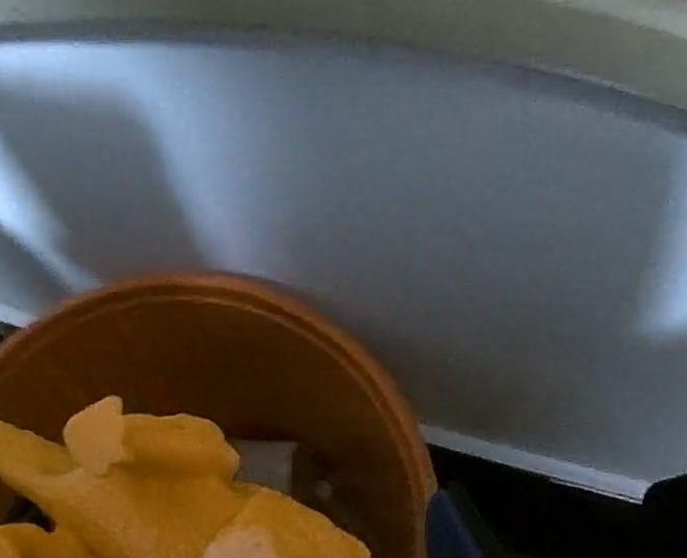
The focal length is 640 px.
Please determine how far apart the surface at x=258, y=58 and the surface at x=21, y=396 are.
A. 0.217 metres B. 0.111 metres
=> A
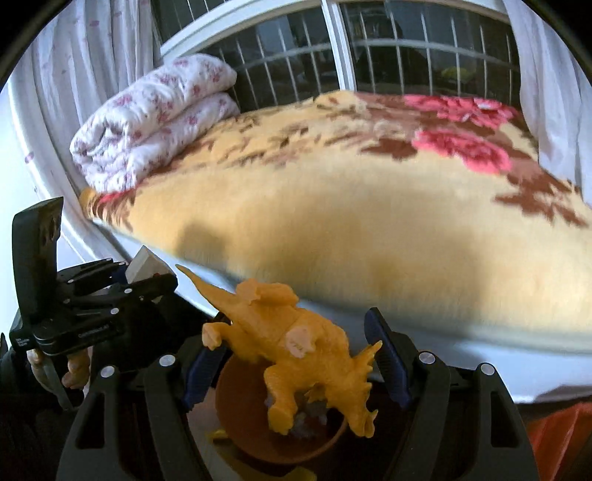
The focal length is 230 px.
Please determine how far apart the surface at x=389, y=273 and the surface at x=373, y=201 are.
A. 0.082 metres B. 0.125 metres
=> A
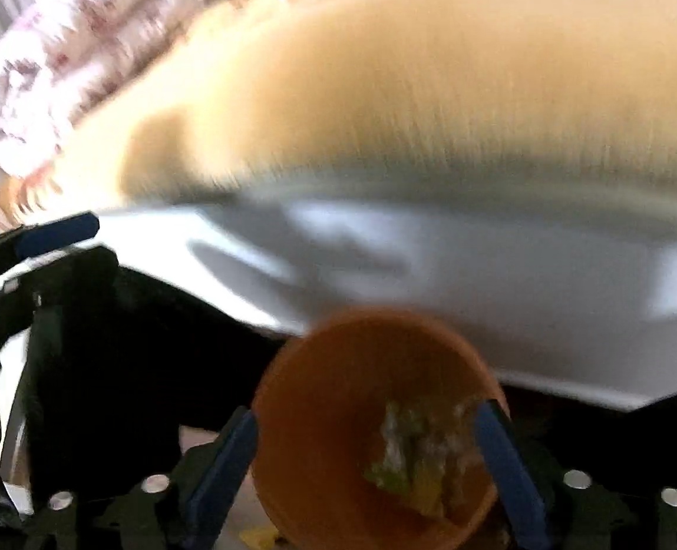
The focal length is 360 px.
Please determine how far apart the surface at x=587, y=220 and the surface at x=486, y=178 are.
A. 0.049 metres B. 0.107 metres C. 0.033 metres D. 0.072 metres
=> A
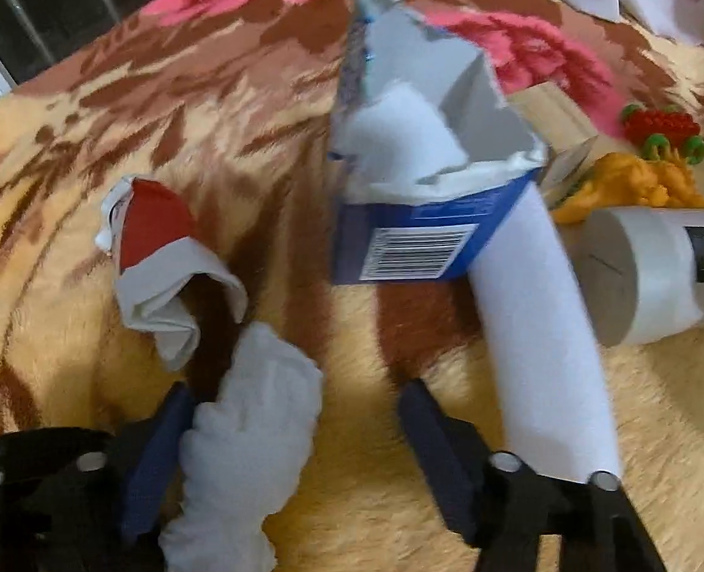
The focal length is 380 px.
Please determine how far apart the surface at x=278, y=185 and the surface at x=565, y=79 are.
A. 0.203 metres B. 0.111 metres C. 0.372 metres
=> A
